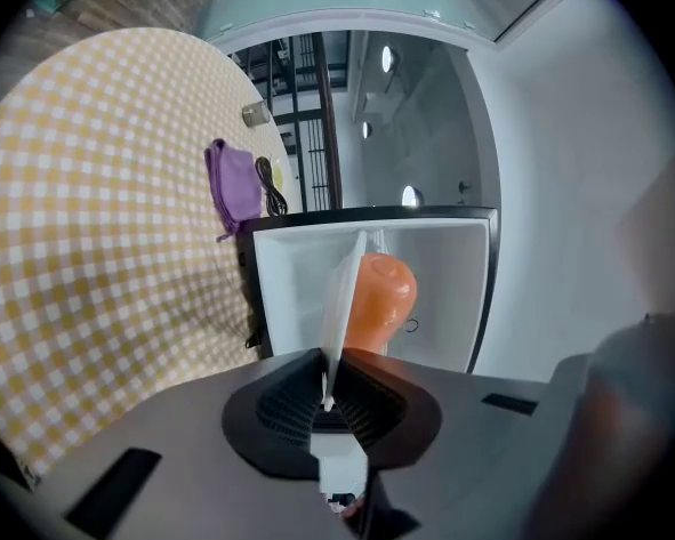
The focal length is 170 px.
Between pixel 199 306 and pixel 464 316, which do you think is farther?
pixel 464 316

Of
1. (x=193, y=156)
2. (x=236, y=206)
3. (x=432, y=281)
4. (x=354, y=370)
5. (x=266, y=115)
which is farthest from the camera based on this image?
(x=432, y=281)

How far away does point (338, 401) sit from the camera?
95 millimetres

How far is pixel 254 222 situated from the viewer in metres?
0.244

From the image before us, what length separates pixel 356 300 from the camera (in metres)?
0.109

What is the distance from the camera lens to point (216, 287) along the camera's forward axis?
0.620 feet

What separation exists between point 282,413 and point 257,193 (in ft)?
1.014

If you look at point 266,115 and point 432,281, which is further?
point 432,281

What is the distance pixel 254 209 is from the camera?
0.848 ft

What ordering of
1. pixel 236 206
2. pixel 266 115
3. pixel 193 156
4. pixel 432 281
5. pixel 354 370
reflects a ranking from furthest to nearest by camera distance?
pixel 432 281, pixel 266 115, pixel 236 206, pixel 193 156, pixel 354 370

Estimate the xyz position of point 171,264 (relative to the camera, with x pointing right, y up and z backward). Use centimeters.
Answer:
(-15.7, 0.4, -12.4)

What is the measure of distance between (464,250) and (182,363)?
1.508ft

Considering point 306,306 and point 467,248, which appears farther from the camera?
point 306,306

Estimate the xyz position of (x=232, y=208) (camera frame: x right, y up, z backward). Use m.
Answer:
(-0.147, 0.086, -0.209)

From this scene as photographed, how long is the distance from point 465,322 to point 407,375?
0.349m

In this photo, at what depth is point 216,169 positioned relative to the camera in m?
0.178

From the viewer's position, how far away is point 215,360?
0.168 metres

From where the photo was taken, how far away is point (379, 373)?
70mm

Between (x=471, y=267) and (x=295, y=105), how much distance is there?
1.315 m

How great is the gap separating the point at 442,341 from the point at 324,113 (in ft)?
4.298

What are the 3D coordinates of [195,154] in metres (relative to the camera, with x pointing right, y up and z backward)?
(-0.167, 0.137, -0.143)

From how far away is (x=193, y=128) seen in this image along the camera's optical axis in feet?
0.422

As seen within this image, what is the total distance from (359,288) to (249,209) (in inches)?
9.20
